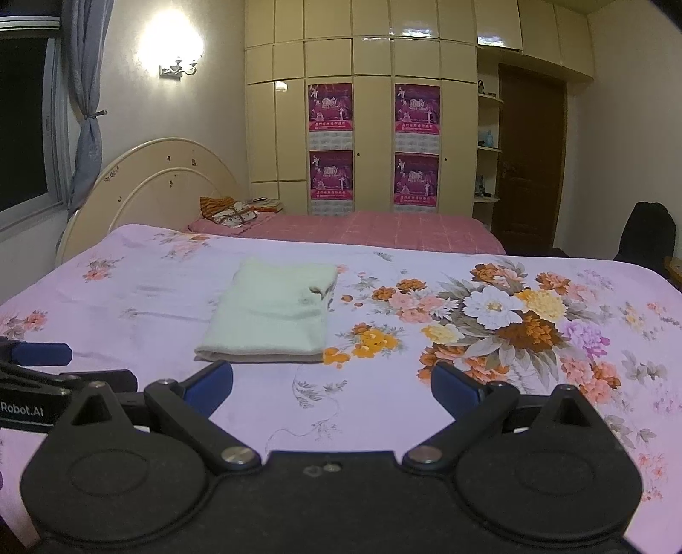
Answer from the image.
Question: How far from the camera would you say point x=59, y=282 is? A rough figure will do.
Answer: 57 cm.

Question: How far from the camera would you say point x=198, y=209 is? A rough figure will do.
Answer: 198 cm.

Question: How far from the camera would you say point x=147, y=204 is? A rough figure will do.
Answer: 147 cm.

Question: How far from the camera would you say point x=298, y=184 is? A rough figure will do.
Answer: 274 cm.

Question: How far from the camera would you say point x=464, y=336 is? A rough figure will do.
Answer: 45 cm.

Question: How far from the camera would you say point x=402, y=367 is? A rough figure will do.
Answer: 39 cm.

